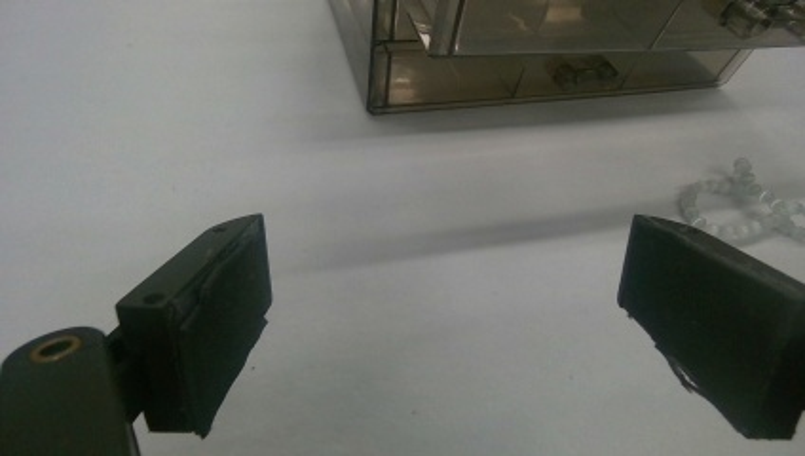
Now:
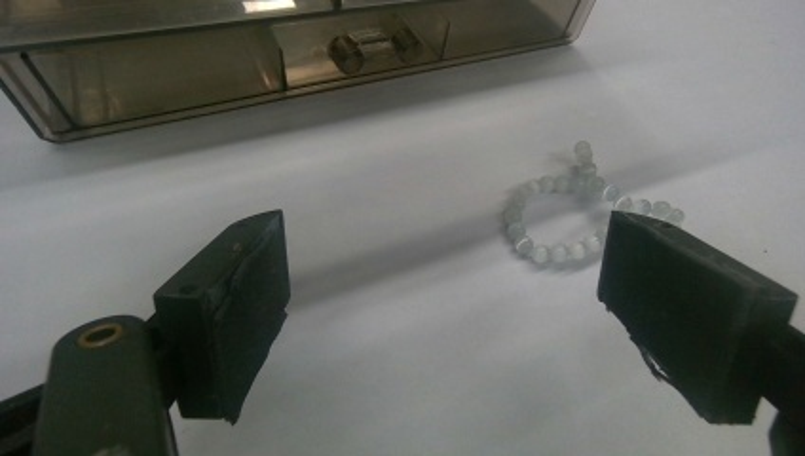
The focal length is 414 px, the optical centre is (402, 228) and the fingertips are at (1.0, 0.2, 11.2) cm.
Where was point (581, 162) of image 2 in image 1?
[740, 173]
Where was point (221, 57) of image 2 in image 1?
[486, 70]
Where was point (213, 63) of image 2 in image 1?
[479, 73]
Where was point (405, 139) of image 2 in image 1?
[599, 142]
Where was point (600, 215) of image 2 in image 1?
[752, 213]
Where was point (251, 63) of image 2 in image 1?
[498, 75]
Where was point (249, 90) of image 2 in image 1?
[491, 94]
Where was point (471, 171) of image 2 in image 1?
[651, 170]
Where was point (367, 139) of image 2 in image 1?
[572, 139]
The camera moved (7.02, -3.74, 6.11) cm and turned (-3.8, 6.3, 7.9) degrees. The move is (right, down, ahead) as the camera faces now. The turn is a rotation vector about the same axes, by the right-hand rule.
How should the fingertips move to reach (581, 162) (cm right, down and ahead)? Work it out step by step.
In image 1: (740, 173)
Lens distortion: small
Corrected for the turn = (740, 173) rotated by (3.8, -6.3, -7.9) degrees = (663, 110)
Parallax in x = 663 - 581 = 82 px
Pixels from centre = 663 - 402 = 261 px
Depth = (focal length * move right - pixels from centre * move ahead) / parallax = (414 * 7.02 - 261 * 6.11) / 82 = (2906.28 - 1594.71) / 82 = 1311.57 / 82 = 16.0 cm
Right of the camera = (x - centre x) * depth / focal length = (581 - 402) * 16.0 / 414 = 6.9 cm
Down from the camera = (y - centre y) * depth / focal length = (162 - 228) * 16.0 / 414 = -2.6 cm
From the fingertips = (right, down, depth) - fingertips = (6.9, -2.6, 16.0) - (1.0, 0.2, 11.2) = (5.9, -2.8, 4.8) cm
Would the fingertips close on that exact spot? no
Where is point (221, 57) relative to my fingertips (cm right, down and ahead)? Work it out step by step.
In image 1: (486, 70)
Lens distortion: small
Corrected for the turn = (486, 70) rotated by (3.8, -6.3, -7.9) degrees = (417, 33)
Parallax in x = 417 - 221 = 196 px
Pixels from centre = 417 - 402 = 15 px
Depth = (focal length * move right - pixels from centre * move ahead) / parallax = (414 * 7.02 - 15 * 6.11) / 196 = (2906.28 - 91.65) / 196 = 2814.63 / 196 = 14.4 cm
Right of the camera = (x - centre x) * depth / focal length = (221 - 402) * 14.4 / 414 = -6.3 cm
Down from the camera = (y - centre y) * depth / focal length = (57 - 228) * 14.4 / 414 = -5.9 cm
From the fingertips = (right, down, depth) - fingertips = (-6.3, -5.9, 14.4) - (1.0, 0.2, 11.2) = (-7.3, -6.1, 3.2) cm
Would the fingertips close on that exact spot? no
